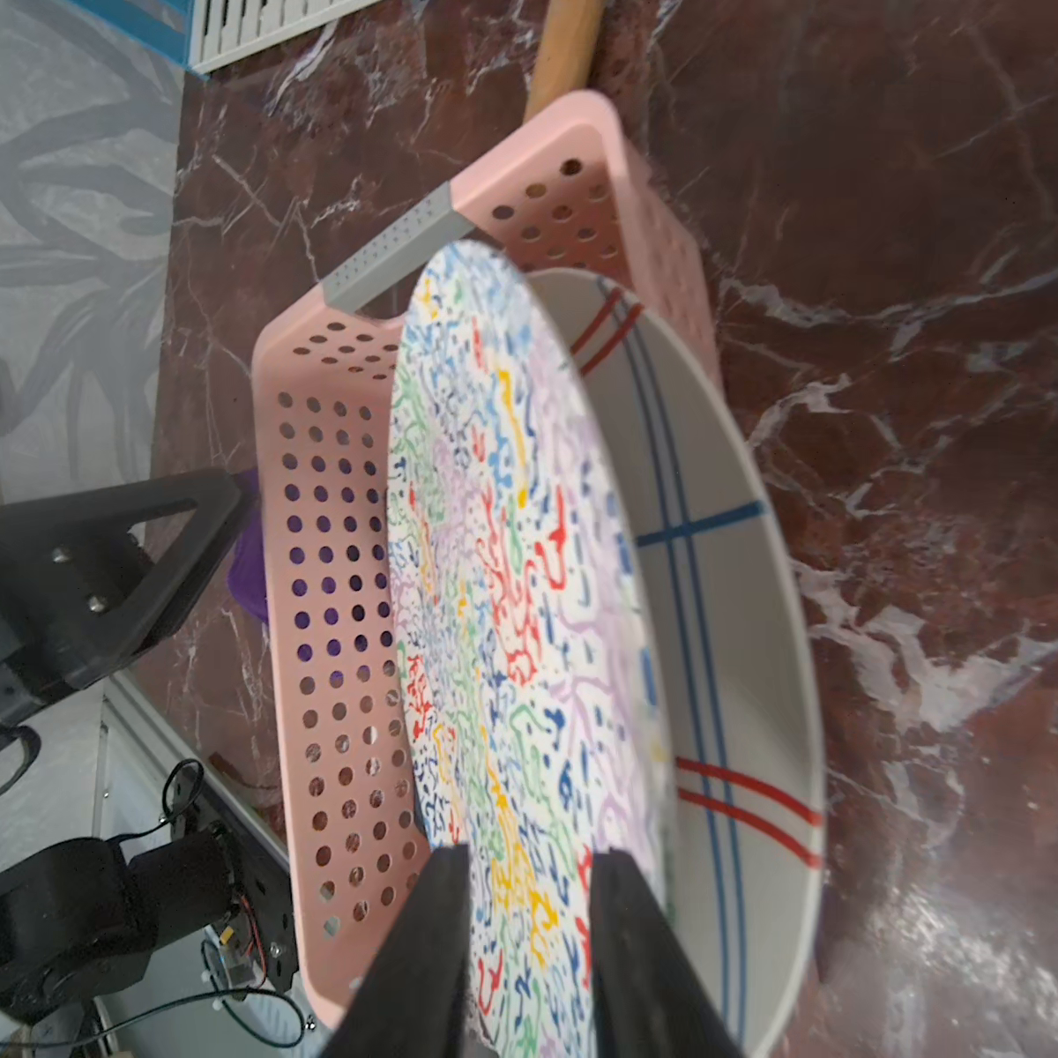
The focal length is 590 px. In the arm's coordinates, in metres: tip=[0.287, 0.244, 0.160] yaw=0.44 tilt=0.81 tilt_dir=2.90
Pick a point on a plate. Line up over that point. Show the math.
Plate: pixel (538, 729)
Going straight down, the gripper lands at: (710, 767)
Gap right in the image: about -0.044 m
Gap up in the image: about 0.002 m
Image right, in the arm's axes = (cos(yaw), sin(yaw)) = (cos(0.44), sin(0.44)) = (0.905, 0.426)
Image up, in the arm's axes = (-sin(yaw), cos(yaw)) = (-0.426, 0.905)
Move = gap right * image right + gap up * image up = -0.044 * (0.905, 0.426) + 0.002 * (-0.426, 0.905) = (-0.041, -0.017) m
New position = tip + move = (0.287, 0.244) + (-0.041, -0.017) = (0.246, 0.227) m
Distance to move = sqrt((-0.041)^2 + (-0.017)^2) = 0.044 m
Lined up before the move (within 0.02 m)? 0.044 >= 0.02, so no
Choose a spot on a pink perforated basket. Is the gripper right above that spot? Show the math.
Pink perforated basket: pixel (555, 192)
Going straight down, the gripper lands at: (710, 767)
Gap right in the image: about -0.062 m
Gap up in the image: about 0.157 m
Image right, in the arm's axes = (cos(yaw), sin(yaw)) = (cos(0.44), sin(0.44)) = (0.905, 0.426)
Image up, in the arm's axes = (-sin(yaw), cos(yaw)) = (-0.426, 0.905)
Move = gap right * image right + gap up * image up = -0.062 * (0.905, 0.426) + 0.157 * (-0.426, 0.905) = (-0.123, 0.116) m
New position = tip + move = (0.287, 0.244) + (-0.123, 0.116) = (0.164, 0.360) m
Distance to move = sqrt((-0.123)^2 + 0.116^2) = 0.169 m
Lined up (within 0.02 m)? 0.169 >= 0.02, so no
